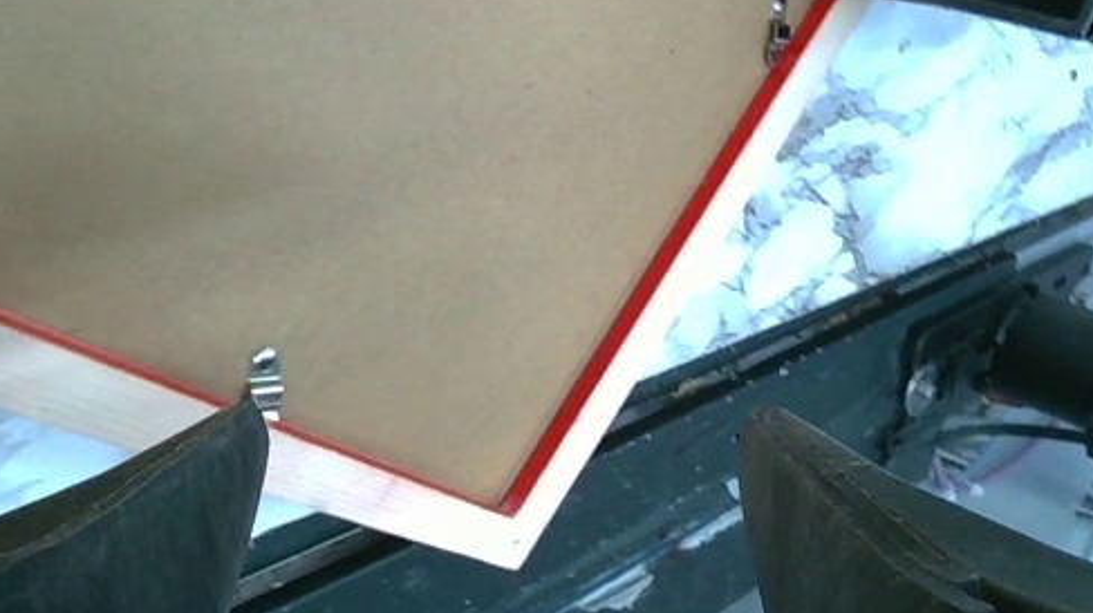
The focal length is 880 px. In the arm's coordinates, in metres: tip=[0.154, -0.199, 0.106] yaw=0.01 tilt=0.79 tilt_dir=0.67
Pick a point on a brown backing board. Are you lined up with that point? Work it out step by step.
Brown backing board: at (355, 72)
Where the gripper would land if lowered vertically: (285, 275)
Offset right in the picture ≈ 0.022 m
Offset up in the picture ≈ 0.047 m
Picture right, in the arm's axes = (cos(yaw), sin(yaw)) = (cos(0.01), sin(0.01)) = (1.000, 0.010)
Picture up, in the arm's axes = (-sin(yaw), cos(yaw)) = (-0.010, 1.000)
Move = offset right * picture right + offset up * picture up = 0.022 * (1.000, 0.010) + 0.047 * (-0.010, 1.000) = (0.022, 0.047) m
Goal = tip + move = (0.154, -0.199) + (0.022, 0.047) = (0.176, -0.152) m
Length of the move = sqrt(0.022^2 + 0.047^2) = 0.052 m
Lined up (within 0.02 m)? 0.052 >= 0.02, so no
